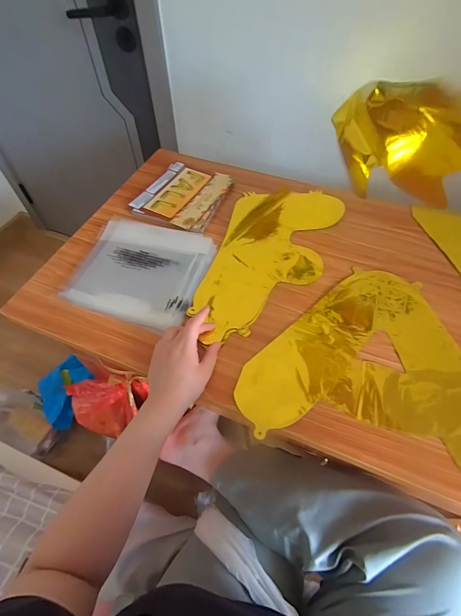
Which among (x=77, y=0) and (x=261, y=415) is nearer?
(x=261, y=415)

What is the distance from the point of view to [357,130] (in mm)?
523

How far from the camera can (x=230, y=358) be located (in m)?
0.483

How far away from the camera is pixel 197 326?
0.458 meters

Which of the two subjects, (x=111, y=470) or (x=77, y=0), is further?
(x=77, y=0)

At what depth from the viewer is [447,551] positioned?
0.406 metres

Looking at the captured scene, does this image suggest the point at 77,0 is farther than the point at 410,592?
Yes

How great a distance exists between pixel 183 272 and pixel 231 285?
93 mm

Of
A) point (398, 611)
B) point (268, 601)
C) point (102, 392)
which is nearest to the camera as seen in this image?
point (398, 611)

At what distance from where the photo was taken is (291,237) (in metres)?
0.633

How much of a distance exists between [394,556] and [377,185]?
0.689 meters

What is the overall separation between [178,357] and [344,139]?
0.464m

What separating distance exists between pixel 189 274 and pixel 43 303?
25.1 centimetres

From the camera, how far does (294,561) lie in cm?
48.5

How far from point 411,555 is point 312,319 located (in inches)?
13.41

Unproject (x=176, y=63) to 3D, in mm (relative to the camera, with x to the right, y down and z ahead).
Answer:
(-142, -643, 822)

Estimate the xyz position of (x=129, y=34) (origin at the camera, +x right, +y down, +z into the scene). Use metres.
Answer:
(-0.256, -0.693, 0.791)

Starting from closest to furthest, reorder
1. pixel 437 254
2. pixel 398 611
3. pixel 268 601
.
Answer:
pixel 398 611, pixel 268 601, pixel 437 254

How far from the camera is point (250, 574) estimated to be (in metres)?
0.475

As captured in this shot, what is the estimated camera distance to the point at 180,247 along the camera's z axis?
0.606 metres

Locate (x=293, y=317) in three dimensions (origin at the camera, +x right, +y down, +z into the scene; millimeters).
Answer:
(107, 15, 527)

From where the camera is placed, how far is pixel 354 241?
24.64 inches

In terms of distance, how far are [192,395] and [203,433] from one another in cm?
21.1
